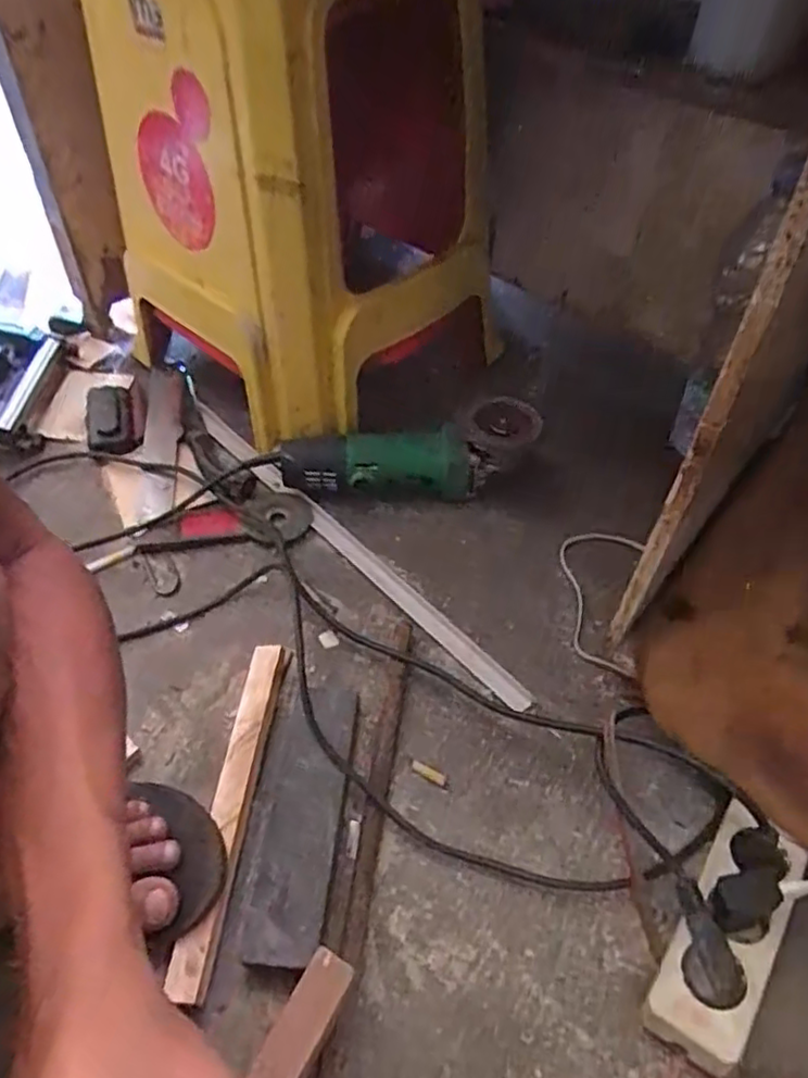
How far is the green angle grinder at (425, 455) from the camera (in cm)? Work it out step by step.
Opposite edges: (283, 485), (542, 430)
Actual size ≈ 27.2 cm
Size in the image = sqrt((542 - 283)^2 + (485 - 430)^2) = 265 px
Focal length ≈ 700 px
Depth = focal length * actual size / size in the image = 700 * 27.2 / 265 = 71.8 cm
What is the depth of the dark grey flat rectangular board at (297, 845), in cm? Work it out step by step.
Opposite edges: (319, 687), (273, 967)
Actual size ≈ 21.7 cm
Size in the image = sqrt((319 - 273)^2 + (967 - 687)^2) = 284 px
Depth = focal length * actual size / size in the image = 700 * 21.7 / 284 = 53.5 cm
